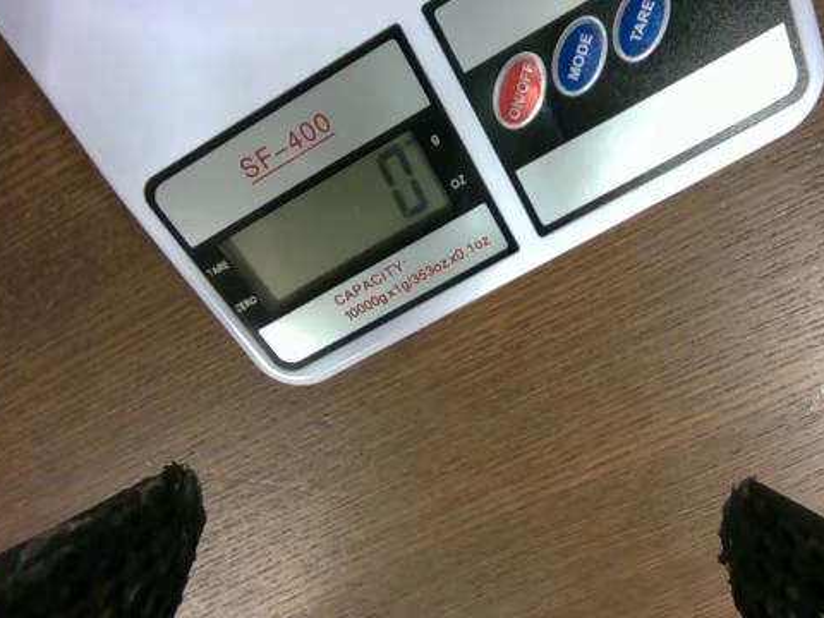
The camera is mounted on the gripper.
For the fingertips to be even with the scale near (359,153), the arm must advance 5.6 centimetres.
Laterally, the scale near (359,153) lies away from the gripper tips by 2.5 centimetres left.
